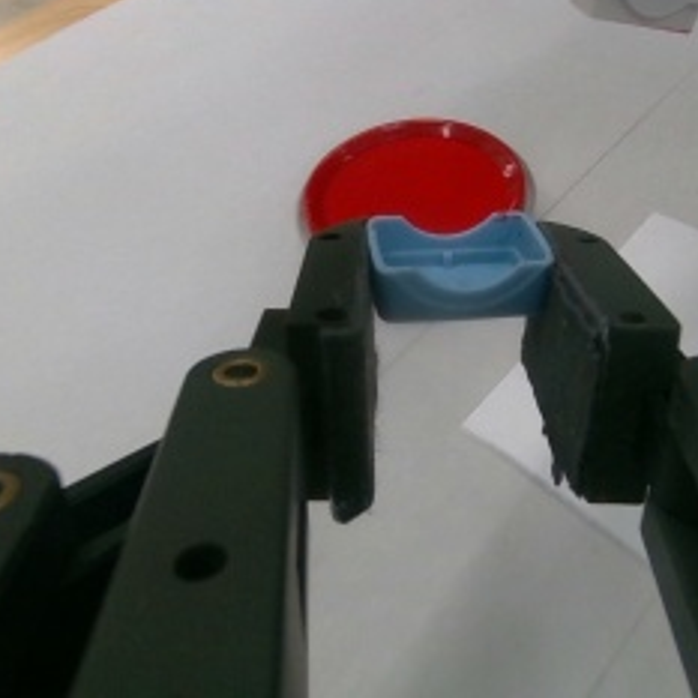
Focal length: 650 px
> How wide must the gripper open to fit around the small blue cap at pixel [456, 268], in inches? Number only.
0.5
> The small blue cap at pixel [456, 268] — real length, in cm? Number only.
2.3
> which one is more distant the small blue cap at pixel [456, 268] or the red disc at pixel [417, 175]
red disc
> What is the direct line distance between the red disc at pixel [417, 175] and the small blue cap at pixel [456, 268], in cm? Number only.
14.9
